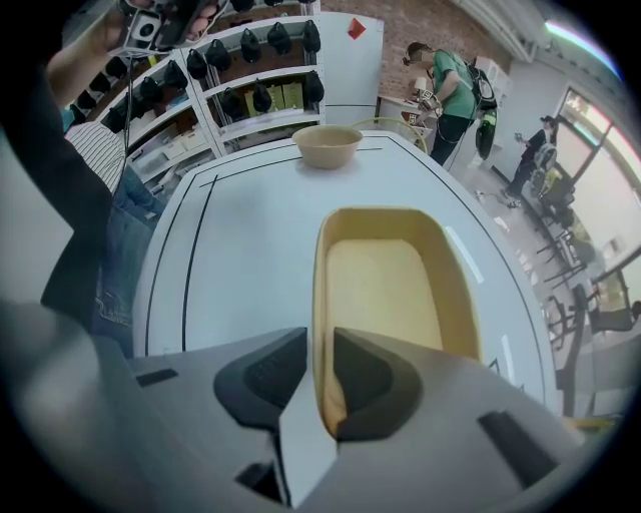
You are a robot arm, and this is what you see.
Question: Is the point at (334,117) set back farther from the camera than the point at (265,168)?
Answer: Yes

Question: Between the point at (386,140) and the point at (200,135), what's the distance in inches? Leave out the unit.
Answer: 60.2

Question: Camera distance of the point at (421,163) in inches? Leave out the unit.
Answer: 9.9

Question: Report the depth value at the point at (267,273). [inches] Leave out the unit.
Answer: 6.0

Question: does the point at (386,140) sit further than 9.1in away from the lens
Answer: Yes

Question: How far from the camera would you say the point at (200,135) is in inches? Leave out the unit.
Answer: 35.3

Question: Tell me the distance from the viewpoint to the point at (372,122). [inches] Leave out the unit.
Answer: 46.9

